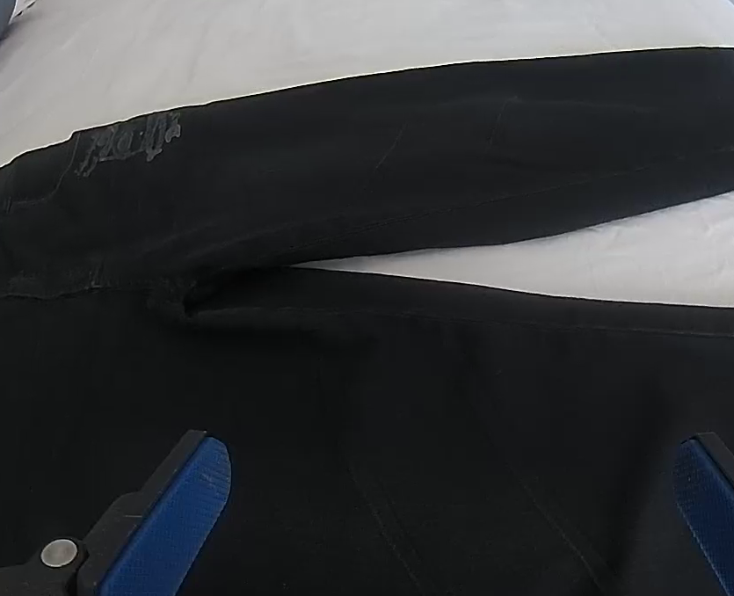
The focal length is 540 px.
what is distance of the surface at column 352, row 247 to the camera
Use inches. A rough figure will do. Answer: 16 in
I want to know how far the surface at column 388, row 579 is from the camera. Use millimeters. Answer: 265 mm
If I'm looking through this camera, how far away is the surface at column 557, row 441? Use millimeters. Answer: 296 mm
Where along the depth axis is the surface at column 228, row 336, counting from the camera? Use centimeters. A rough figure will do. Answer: 37 cm
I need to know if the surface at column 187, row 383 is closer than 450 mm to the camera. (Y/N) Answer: Y
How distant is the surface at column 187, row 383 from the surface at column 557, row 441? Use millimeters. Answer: 243 mm
